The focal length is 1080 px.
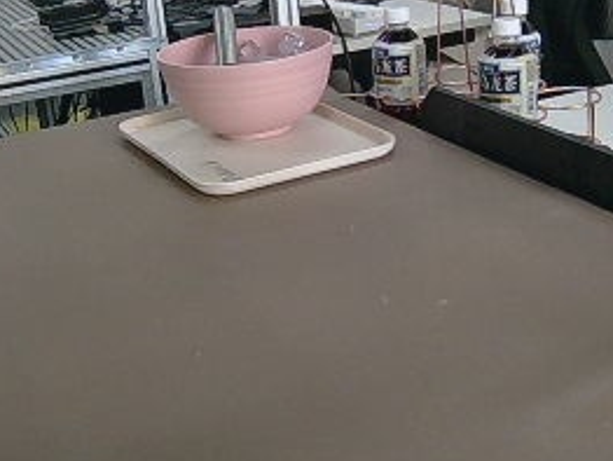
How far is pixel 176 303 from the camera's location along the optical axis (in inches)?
32.26

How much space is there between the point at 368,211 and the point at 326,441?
0.362m

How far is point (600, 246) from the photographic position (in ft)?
2.746

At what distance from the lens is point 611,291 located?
0.765m

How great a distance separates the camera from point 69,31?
2097 millimetres

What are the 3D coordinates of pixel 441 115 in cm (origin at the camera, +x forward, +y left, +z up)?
(114.9, -14.4, 12.3)

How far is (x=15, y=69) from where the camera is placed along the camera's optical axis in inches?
74.27

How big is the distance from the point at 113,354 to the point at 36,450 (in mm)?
117

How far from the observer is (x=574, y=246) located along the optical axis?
842 mm

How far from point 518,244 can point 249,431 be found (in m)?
0.314

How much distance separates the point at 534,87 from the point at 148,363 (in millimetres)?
603

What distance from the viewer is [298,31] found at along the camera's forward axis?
1279 mm

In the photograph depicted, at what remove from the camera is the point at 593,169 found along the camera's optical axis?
0.923 metres

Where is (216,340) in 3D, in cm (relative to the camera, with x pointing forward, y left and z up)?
(75.5, 6.2, -7.5)

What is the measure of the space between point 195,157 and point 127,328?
15.18 inches

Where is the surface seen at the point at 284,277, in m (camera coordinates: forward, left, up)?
(0.845, 0.017, -0.036)

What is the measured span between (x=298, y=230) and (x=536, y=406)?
1.133 ft

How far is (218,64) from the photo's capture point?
1.204 metres
